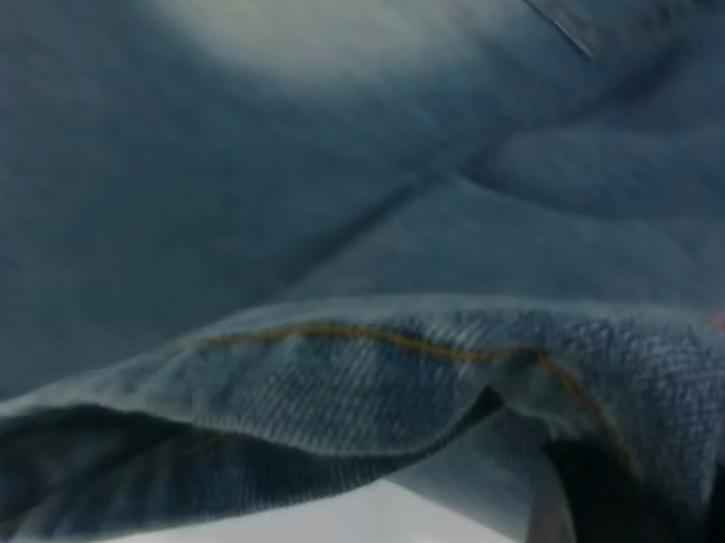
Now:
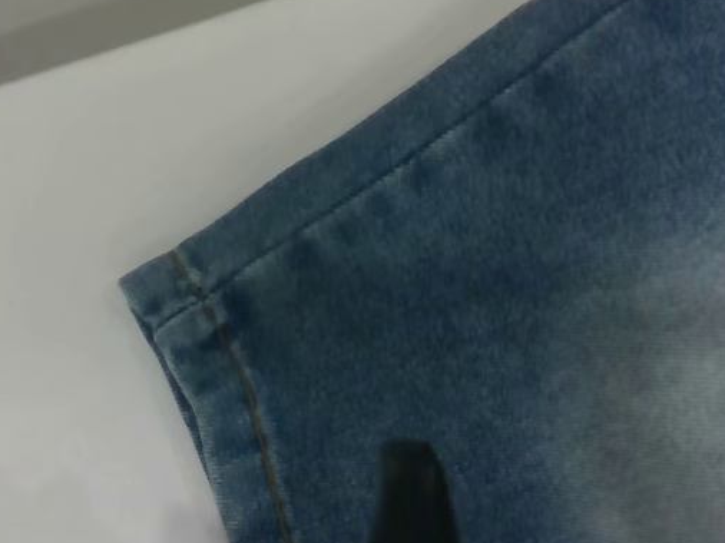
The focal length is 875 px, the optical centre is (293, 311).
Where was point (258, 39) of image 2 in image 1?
out of view
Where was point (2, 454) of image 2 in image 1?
out of view
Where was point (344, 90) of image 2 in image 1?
out of view
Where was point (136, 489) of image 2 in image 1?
out of view
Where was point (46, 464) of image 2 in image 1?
out of view
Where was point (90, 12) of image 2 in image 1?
out of view
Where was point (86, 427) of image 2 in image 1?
out of view
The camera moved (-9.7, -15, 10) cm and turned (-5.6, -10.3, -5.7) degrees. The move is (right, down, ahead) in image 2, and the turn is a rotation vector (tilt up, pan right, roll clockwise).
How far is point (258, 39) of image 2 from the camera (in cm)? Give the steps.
Match in image 1: out of view, so can't triangulate
Estimated depth ≈ 25.7 cm
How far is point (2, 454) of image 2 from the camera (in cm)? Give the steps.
Match in image 1: out of view, so can't triangulate
Estimated depth ≈ 24.5 cm
